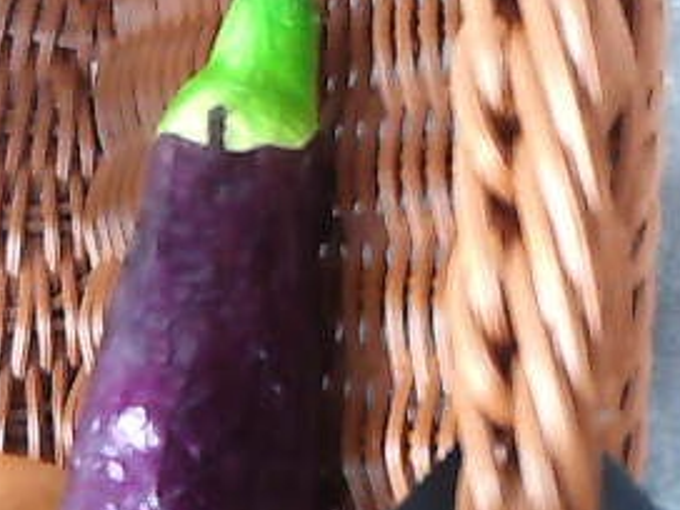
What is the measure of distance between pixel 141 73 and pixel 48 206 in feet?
0.116

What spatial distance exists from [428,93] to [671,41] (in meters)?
0.064

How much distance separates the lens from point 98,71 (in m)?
0.273

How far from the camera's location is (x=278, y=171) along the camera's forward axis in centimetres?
20.2

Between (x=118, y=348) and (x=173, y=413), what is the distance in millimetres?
18

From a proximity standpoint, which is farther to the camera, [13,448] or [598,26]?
[13,448]

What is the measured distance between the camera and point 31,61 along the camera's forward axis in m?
0.270

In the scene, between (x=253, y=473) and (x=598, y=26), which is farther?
(x=253, y=473)

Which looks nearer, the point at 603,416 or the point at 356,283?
the point at 603,416

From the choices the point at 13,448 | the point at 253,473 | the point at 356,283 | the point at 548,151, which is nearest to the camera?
the point at 548,151

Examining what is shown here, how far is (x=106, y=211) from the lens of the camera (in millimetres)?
259

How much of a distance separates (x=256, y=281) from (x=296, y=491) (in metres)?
0.035

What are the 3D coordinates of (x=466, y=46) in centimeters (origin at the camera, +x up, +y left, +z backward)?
(2.0, -1.2, -10.8)

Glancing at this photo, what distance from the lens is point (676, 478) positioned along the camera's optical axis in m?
0.211

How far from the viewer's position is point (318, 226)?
0.687 feet

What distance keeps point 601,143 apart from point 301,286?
10.0 cm

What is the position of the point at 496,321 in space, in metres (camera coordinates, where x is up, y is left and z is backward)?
(-0.006, -0.014, -0.102)

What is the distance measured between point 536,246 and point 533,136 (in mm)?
11

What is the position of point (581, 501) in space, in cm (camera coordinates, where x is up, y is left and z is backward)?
(-2.2, -2.2, -10.0)

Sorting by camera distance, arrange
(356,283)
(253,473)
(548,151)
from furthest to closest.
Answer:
1. (356,283)
2. (253,473)
3. (548,151)

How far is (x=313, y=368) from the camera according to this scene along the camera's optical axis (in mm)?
193

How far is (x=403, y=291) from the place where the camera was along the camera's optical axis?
0.642ft

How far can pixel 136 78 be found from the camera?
0.860ft
